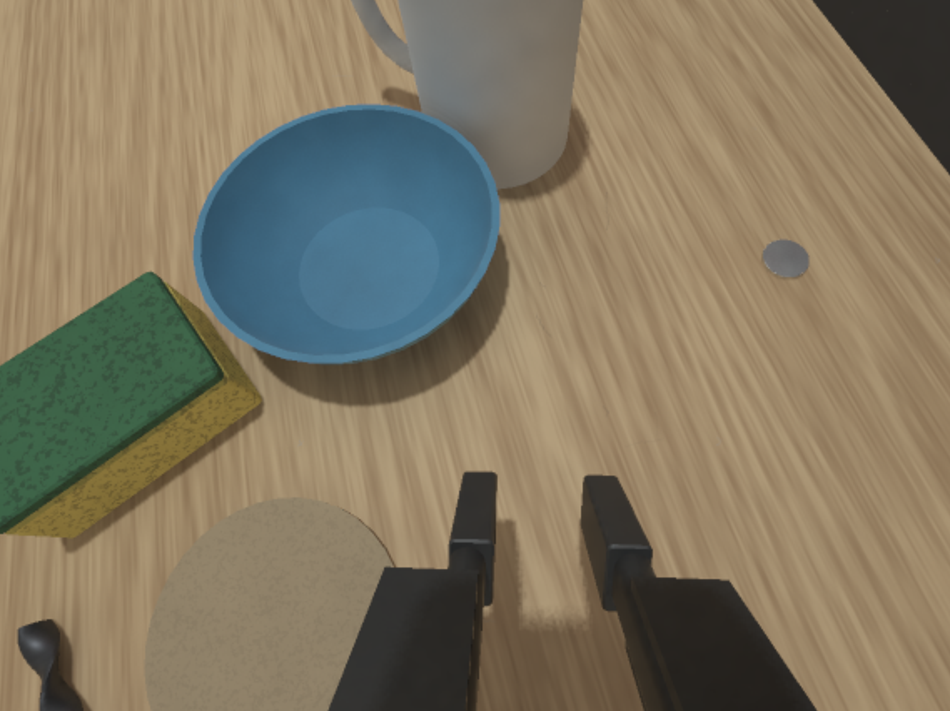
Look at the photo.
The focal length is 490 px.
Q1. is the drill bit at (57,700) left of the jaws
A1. Yes.

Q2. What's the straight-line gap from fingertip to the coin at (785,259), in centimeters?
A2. Approx. 15.8 cm.

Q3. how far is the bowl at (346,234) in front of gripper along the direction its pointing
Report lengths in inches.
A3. Approx. 4.2 in.

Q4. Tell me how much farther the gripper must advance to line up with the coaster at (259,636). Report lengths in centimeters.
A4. Approx. 1.5 cm.

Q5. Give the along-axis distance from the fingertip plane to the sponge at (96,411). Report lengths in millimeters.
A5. Approx. 31 mm.

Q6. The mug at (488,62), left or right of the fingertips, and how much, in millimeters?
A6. Left: 17 mm.

